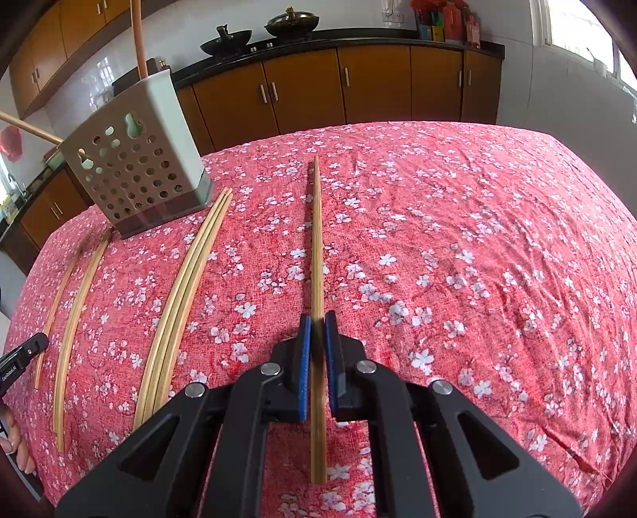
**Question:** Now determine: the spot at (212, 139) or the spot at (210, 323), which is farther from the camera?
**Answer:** spot at (212, 139)

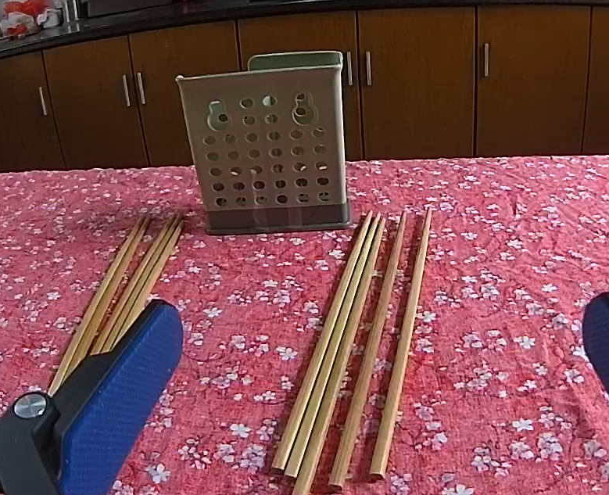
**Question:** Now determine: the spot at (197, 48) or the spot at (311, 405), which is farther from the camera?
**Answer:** spot at (197, 48)

